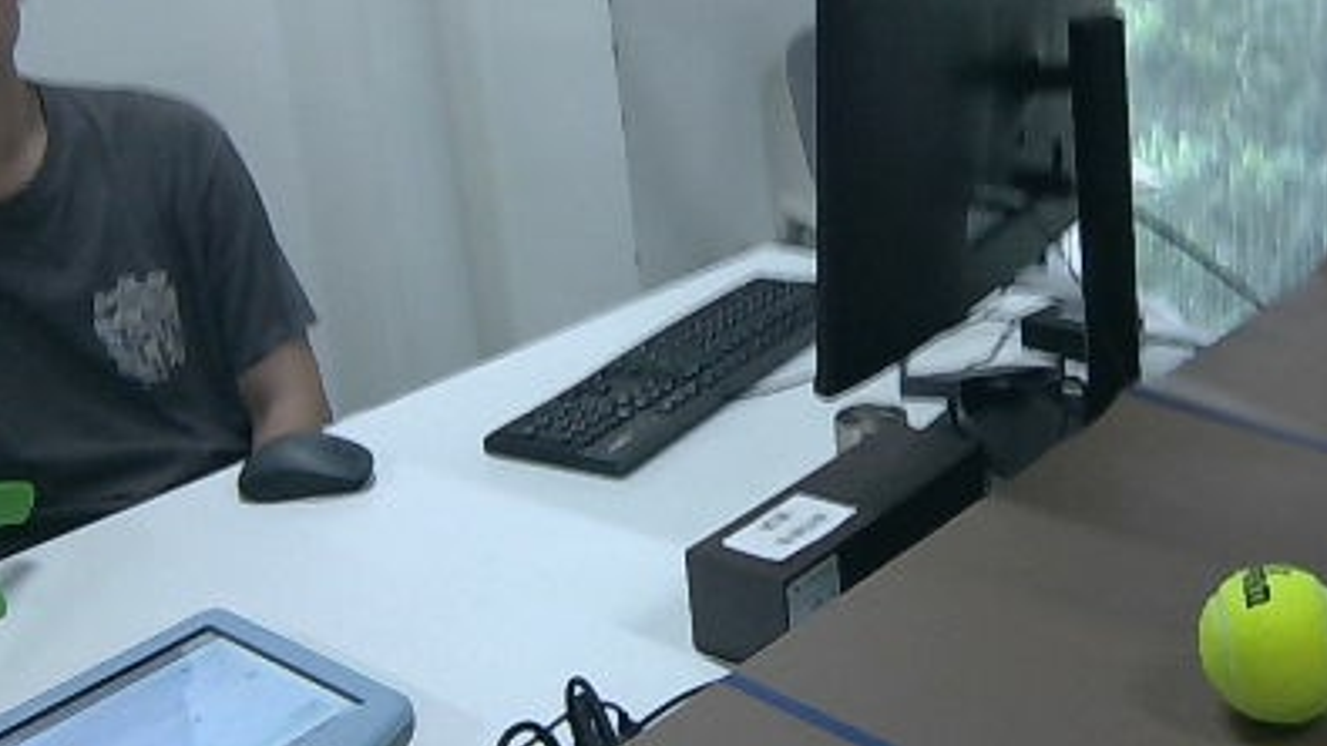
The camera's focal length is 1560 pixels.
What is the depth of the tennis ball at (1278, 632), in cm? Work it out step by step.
Actual size ~ 6.7 cm
Opposite edges: (1278, 566), (1278, 724)
Size in pixels = 724 - 566 = 158 px
Depth = focal length * actual size / size in pixels = 1560 * 6.7 / 158 = 66.2 cm
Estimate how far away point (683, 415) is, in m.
1.29
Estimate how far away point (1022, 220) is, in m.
1.21
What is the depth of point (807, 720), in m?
0.71
